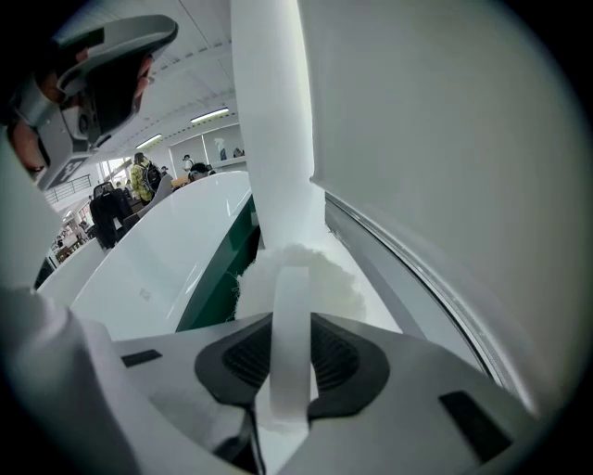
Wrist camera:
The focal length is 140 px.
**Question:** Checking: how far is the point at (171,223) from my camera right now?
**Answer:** approx. 53.6 cm

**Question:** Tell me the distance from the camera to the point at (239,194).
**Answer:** approx. 60.4 cm

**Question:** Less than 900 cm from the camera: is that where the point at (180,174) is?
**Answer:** yes

